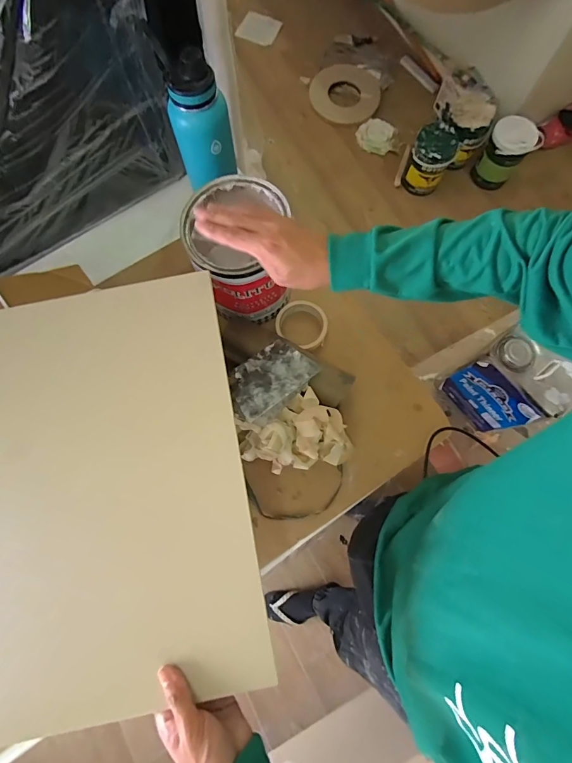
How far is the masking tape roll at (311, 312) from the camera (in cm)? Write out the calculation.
Edge pixels: (274, 325), (328, 325)
Actual size ≈ 10.0 cm
Apparent size = 328 - 274 = 54 px
Focal length ≈ 370 px
Distance = focal length · actual size / apparent size = 370 · 10.0 / 54 = 68.5 cm
